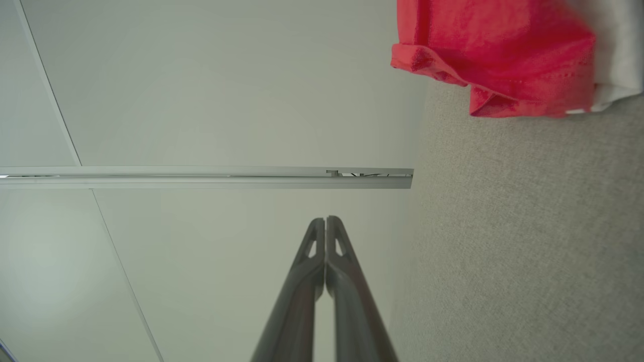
is the camera less than 2 m away from the spot at 213,322
Answer in JSON. Answer: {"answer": true}
Given the garment at 493,51 and the spot at 473,143, return the one farther from the camera. Answer in JSON. Answer: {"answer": "spot at 473,143"}
Quick check: how far is the garment at 493,51 from the spot at 213,322? I need it in metres. Answer in JSON. Answer: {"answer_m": 1.193}
Checking: how far is the spot at 462,270 from my camera right now? I need it in metres. Answer in JSON. Answer: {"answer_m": 0.239}
How far into the scene is the spot at 75,149, counting from the camera? I need it in metres. Answer in JSON. Answer: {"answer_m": 0.754}
